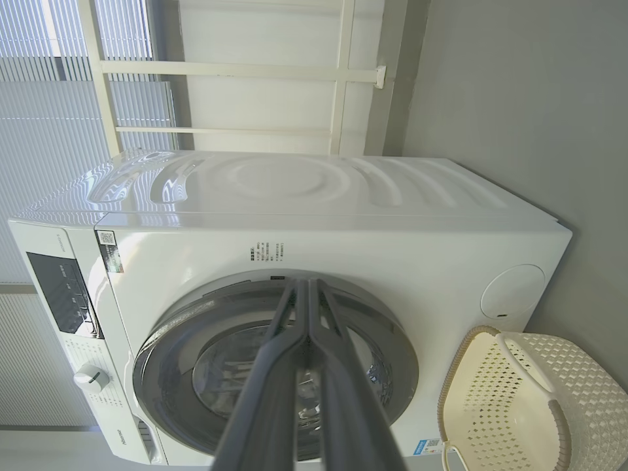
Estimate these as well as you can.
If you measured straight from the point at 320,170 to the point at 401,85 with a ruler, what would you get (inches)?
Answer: around 23.6 in
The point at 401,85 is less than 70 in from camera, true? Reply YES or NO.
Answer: YES
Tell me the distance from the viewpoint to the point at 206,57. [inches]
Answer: around 44.8 in
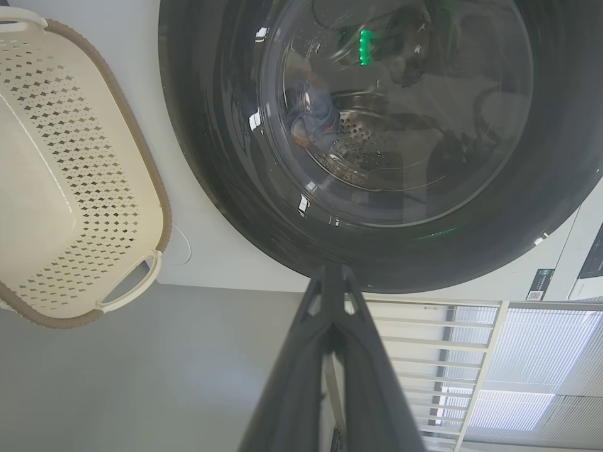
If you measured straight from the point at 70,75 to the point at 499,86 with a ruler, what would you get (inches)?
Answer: around 18.3 in
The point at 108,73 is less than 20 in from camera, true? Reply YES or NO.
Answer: YES
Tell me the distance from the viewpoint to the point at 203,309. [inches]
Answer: around 30.5 in
